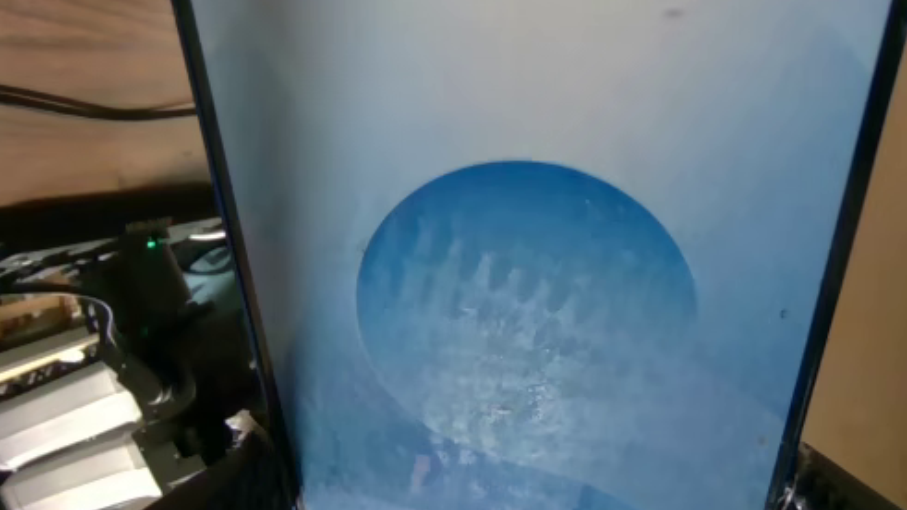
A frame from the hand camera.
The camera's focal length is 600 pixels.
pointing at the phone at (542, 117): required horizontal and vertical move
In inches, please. 0.1 right, 2.2 up
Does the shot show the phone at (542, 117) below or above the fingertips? above
